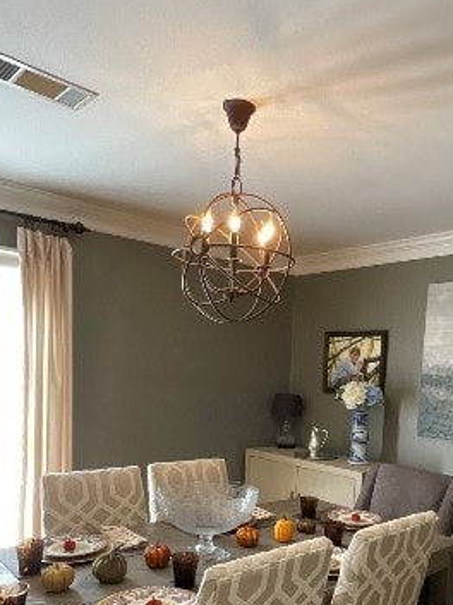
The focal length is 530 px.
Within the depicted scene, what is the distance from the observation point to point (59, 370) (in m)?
3.26

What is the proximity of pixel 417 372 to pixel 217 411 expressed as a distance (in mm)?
1532

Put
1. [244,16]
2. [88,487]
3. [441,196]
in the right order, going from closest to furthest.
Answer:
[244,16] → [88,487] → [441,196]

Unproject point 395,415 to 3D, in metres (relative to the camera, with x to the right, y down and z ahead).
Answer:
(1.23, 0.83, 3.62)

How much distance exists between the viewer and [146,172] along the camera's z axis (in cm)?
287

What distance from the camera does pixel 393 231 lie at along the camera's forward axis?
3.58m

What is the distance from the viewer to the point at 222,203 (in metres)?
3.17

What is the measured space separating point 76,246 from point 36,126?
1.16 m

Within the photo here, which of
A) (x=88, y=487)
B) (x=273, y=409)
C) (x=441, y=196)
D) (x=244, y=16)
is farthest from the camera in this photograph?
(x=273, y=409)

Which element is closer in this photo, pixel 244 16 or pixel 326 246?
pixel 244 16

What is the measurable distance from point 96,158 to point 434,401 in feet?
8.04

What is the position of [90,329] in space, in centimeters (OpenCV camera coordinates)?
(-86, 22, 354)

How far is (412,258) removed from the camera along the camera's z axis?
3714 mm

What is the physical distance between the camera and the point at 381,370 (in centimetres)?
376

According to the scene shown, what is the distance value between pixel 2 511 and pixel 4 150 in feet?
6.45

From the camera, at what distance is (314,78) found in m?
1.86

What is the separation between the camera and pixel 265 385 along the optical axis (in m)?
4.35

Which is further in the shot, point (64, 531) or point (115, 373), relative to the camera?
point (115, 373)

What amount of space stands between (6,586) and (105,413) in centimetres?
211

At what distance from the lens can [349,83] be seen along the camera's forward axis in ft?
6.17

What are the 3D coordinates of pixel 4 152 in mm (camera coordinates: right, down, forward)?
(-1007, -635, 2782)

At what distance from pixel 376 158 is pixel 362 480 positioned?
6.21ft
